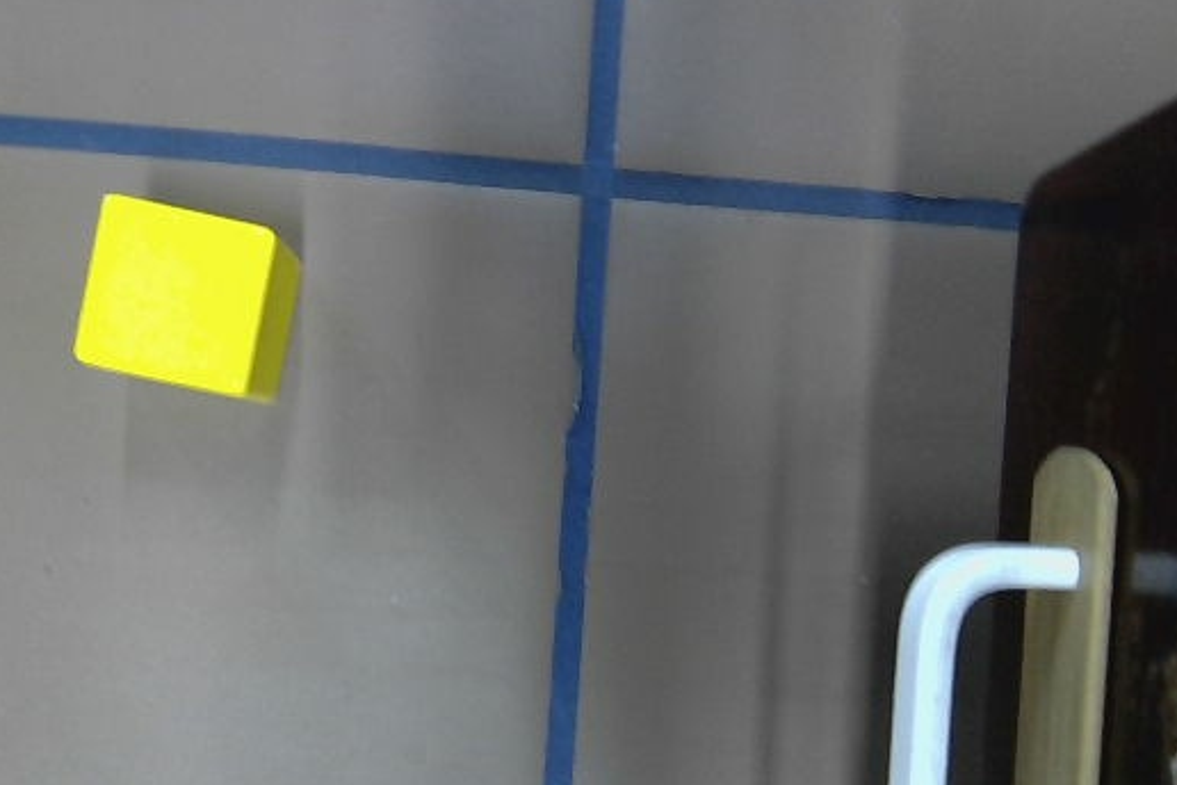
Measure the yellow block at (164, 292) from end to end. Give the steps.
True size ≈ 6.2 cm
Opposite edges: (89, 276), (291, 321)
Apparent size = √((291 − 89)² + (321 − 276)²) = 207 px
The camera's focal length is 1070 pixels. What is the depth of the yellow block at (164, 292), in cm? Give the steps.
Depth = focal length × true size / apparent size = 1070 × 6.2 / 207 = 32.0 cm
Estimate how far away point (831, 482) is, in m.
0.377
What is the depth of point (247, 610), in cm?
36.9
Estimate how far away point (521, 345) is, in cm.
36.9
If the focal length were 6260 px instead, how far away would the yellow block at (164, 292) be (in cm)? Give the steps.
Depth = focal length × true size / apparent size = 6260 × 6.2 / 207 = 187.5 cm
